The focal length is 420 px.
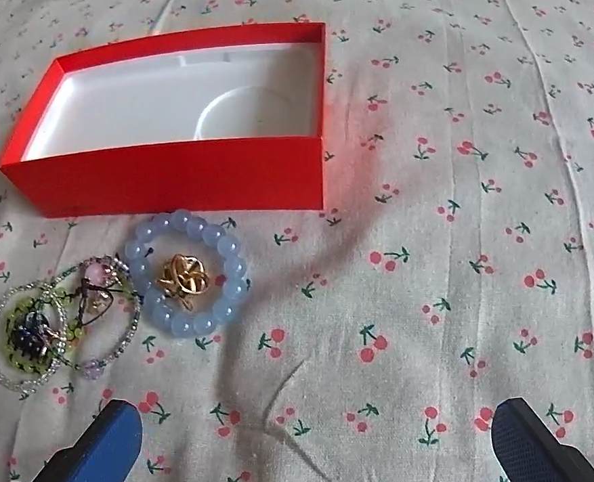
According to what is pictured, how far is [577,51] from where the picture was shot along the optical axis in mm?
268

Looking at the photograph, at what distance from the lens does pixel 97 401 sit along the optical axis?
182 mm

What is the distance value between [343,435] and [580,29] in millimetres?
391

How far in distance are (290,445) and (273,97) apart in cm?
17.2

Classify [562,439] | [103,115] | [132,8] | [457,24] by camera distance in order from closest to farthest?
[562,439]
[103,115]
[457,24]
[132,8]

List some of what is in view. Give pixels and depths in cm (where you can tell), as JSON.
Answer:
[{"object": "clear bead bracelet", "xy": [2, 361]}, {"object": "gold ornament", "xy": [184, 282], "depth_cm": 20.5}, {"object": "black charm", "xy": [29, 343], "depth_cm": 18.7}, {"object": "open red box", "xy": [172, 170], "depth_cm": 19.6}, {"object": "pale blue bead bracelet", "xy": [190, 325]}]

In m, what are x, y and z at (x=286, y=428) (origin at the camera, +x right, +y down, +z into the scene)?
(-0.005, 0.078, 0.163)

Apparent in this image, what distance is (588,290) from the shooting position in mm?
181

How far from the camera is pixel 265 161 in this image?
18.9 cm

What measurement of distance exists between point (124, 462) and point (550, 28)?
414mm

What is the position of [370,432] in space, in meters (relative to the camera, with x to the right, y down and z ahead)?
(0.030, 0.080, 0.158)

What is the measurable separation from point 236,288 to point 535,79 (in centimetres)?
25.0

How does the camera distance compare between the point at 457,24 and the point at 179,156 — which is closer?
the point at 179,156

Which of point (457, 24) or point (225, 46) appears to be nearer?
point (225, 46)

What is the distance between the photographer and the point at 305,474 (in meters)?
0.151

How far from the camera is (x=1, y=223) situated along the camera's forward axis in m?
0.235

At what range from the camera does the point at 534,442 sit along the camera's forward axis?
73 mm

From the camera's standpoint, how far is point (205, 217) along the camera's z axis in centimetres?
22.6
